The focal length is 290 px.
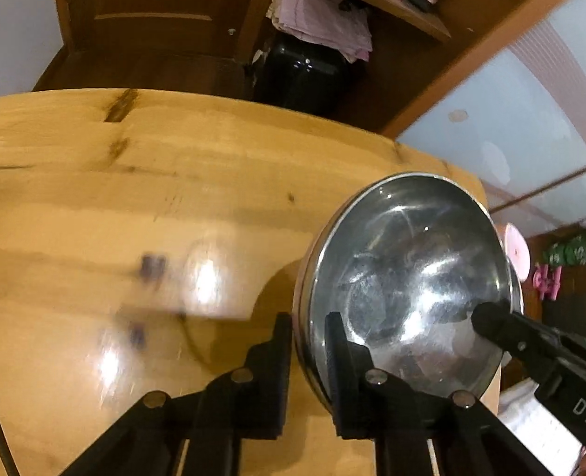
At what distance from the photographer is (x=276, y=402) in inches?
2.80

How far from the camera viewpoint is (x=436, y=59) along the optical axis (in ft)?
1.43

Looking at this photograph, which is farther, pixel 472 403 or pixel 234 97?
pixel 234 97

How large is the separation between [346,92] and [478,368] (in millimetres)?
857

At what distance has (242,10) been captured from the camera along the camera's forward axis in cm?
83.5

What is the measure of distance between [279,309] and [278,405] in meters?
0.13

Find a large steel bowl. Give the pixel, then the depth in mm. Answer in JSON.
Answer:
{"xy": [408, 278], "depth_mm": 146}

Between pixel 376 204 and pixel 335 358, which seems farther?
pixel 376 204

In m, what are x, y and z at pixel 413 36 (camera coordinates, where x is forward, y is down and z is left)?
(0.498, -0.467, -0.269)

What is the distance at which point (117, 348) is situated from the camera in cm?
15.6

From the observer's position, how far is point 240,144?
0.23 m

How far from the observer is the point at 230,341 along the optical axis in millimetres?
183

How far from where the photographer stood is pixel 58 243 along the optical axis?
158mm

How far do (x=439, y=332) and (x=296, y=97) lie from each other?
81.3 cm

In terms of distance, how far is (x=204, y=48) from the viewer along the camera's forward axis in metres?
1.00

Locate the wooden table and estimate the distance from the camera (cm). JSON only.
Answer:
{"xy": [96, 213], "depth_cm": 17.4}

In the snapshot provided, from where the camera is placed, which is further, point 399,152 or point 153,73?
point 153,73

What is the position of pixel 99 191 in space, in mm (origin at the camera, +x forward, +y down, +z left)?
(178, -37, 146)
